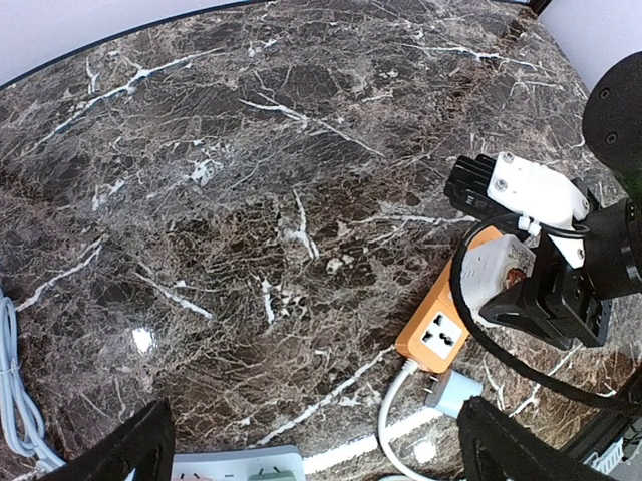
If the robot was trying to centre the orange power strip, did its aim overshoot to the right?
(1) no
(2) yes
(1) no
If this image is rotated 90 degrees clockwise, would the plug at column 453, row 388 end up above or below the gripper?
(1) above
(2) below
(2) below
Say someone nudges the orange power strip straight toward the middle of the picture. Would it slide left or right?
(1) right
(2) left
(2) left
